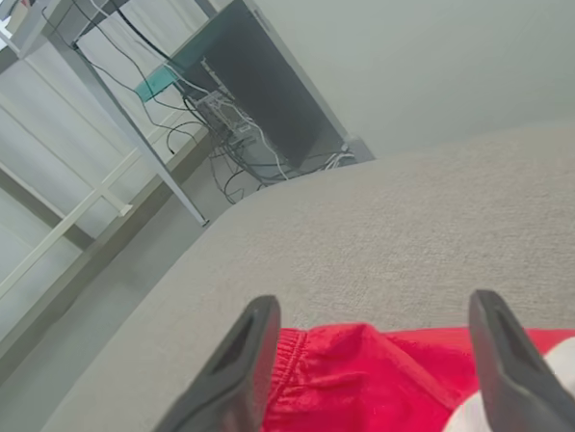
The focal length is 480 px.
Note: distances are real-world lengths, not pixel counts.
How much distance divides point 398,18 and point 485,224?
15.80 inches

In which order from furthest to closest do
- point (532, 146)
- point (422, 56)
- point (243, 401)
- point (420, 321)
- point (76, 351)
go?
1. point (76, 351)
2. point (422, 56)
3. point (532, 146)
4. point (420, 321)
5. point (243, 401)

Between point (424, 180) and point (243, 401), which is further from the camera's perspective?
point (424, 180)

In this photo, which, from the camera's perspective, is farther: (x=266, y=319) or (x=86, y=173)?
(x=86, y=173)

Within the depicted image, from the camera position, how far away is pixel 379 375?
0.21 m

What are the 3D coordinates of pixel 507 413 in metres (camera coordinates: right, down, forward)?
(0.038, 0.034, 0.077)

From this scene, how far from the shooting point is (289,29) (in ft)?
2.46

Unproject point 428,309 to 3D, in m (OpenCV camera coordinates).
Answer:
(0.084, 0.057, 0.276)

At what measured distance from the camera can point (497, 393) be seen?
80mm

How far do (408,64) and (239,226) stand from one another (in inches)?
12.77

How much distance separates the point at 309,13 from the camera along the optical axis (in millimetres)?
698

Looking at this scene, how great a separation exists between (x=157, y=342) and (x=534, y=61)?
0.54 meters

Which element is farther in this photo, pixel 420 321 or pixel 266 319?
pixel 420 321

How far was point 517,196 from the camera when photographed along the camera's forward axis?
305 mm

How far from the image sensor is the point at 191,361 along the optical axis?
1.417ft

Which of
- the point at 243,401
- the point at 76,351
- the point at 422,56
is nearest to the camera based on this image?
the point at 243,401

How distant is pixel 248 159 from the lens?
1.32 metres

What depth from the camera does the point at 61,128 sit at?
1.60 m

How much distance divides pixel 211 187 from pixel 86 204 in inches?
15.70

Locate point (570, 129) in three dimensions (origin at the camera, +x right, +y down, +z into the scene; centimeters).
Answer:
(21.2, -6.6, 32.8)

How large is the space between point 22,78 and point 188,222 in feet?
2.11

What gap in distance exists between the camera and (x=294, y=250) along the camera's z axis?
0.47 metres

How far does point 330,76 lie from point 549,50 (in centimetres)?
35.1
